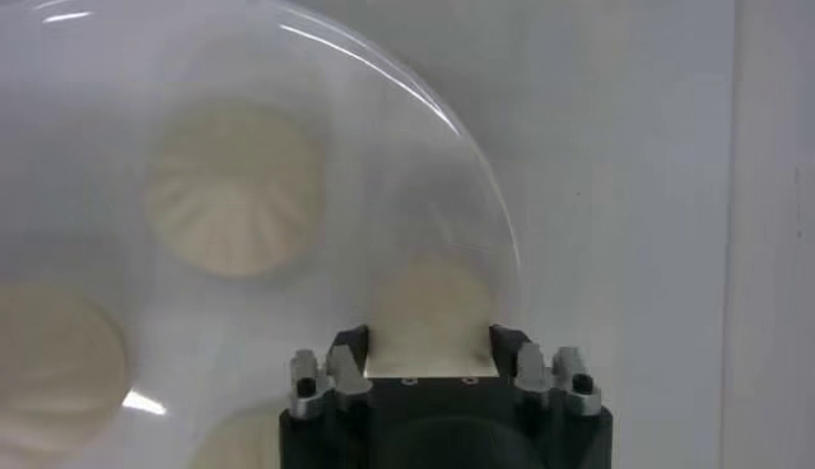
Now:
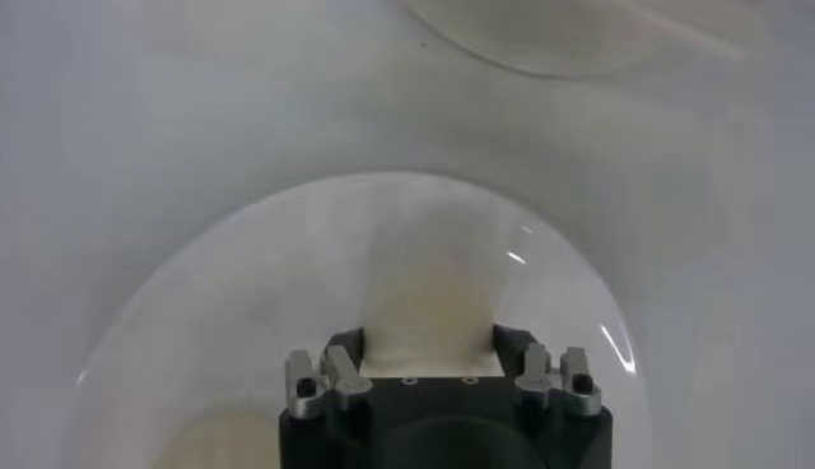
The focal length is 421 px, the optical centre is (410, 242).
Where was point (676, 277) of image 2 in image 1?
[552, 129]
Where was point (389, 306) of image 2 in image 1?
[205, 150]
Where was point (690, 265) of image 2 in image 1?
[567, 117]
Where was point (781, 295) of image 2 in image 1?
[662, 149]
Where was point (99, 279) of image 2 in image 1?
out of view
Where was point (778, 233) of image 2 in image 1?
[656, 86]
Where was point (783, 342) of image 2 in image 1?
[668, 198]
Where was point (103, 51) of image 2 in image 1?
out of view
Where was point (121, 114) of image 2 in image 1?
out of view
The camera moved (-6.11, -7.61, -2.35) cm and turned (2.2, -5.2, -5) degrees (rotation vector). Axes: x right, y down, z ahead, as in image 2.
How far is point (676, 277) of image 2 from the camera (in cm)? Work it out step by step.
Match in image 1: (552, 129)
Lens distortion: small
With the camera's turn undone = (552, 129) rotated by (-2.2, 5.2, 5) degrees = (603, 157)
Shift in y = 157 - 277 = -120 px
Pixels from centre = 157 - 242 = -85 px
Depth = (focal length · move down - pixels from centre · move ahead) / shift = (421 · (-7.61) - (-85) · (-2.35)) / (-120) = (-3203.81 - 199.75) / (-120) = -3403.56 / (-120) = 28.4 cm
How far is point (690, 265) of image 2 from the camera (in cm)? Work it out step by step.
Match in image 1: (567, 117)
Lens distortion: small
With the camera's turn undone = (567, 117) rotated by (-2.2, 5.2, 5) degrees = (620, 146)
Shift in y = 146 - 265 = -119 px
Pixels from centre = 146 - 242 = -96 px
Depth = (focal length · move down - pixels from centre · move ahead) / shift = (421 · (-7.61) - (-96) · (-2.35)) / (-119) = (-3203.81 - 225.6) / (-119) = -3429.41 / (-119) = 28.8 cm
